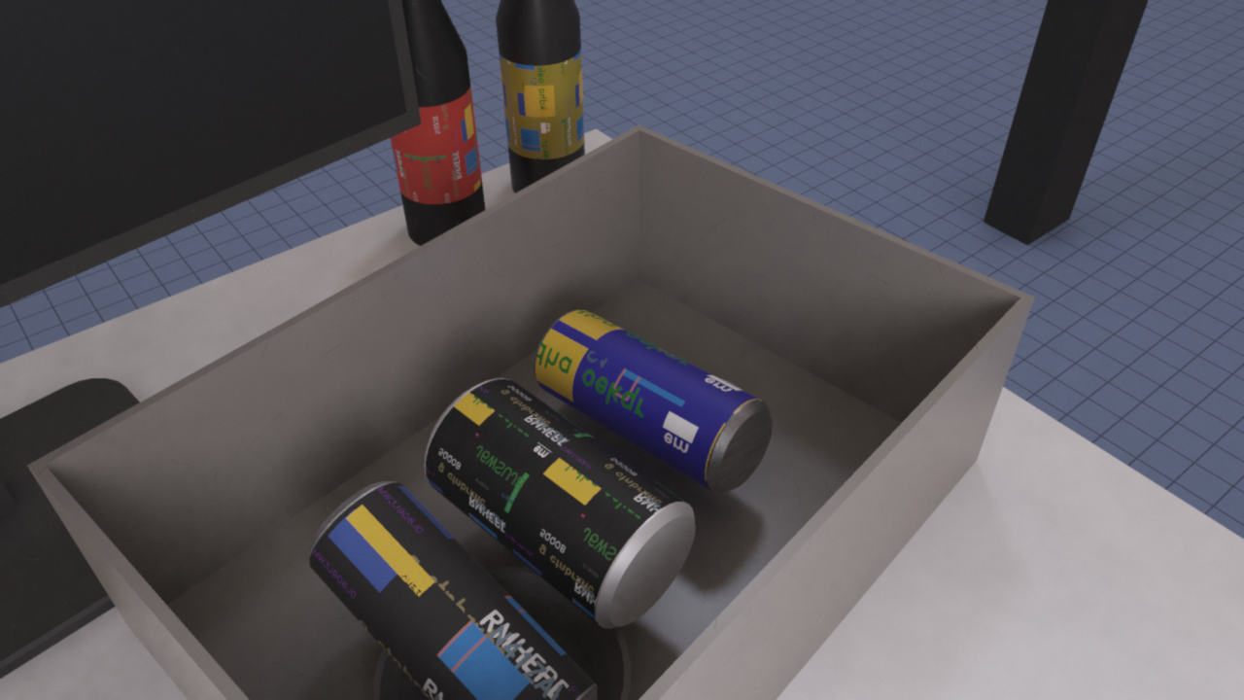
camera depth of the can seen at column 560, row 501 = 17 in
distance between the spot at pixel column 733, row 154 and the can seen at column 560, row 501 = 65 in
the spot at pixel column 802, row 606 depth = 16 in
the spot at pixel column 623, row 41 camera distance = 94 in
